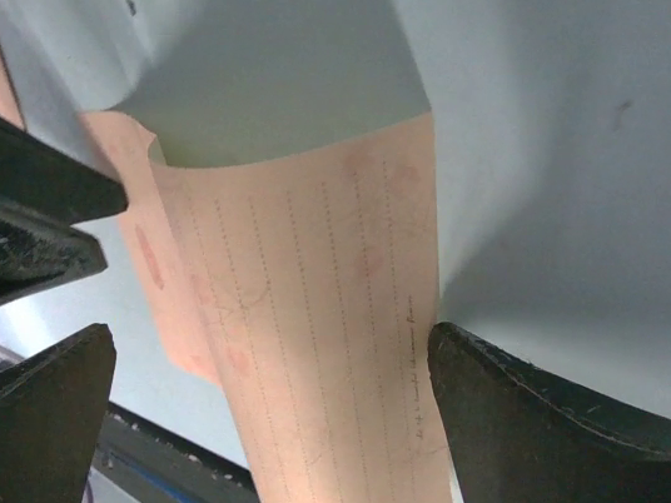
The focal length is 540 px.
Note to self: check how much farther the spot at (107, 31) is from the camera than the spot at (215, 215).
~52 mm
Note to self: check how much farther the spot at (414, 451) is from the camera than the spot at (642, 497).
~96 mm
Note to self: check how much farther the spot at (292, 190) is from the camera than the spot at (606, 140).
~21 mm
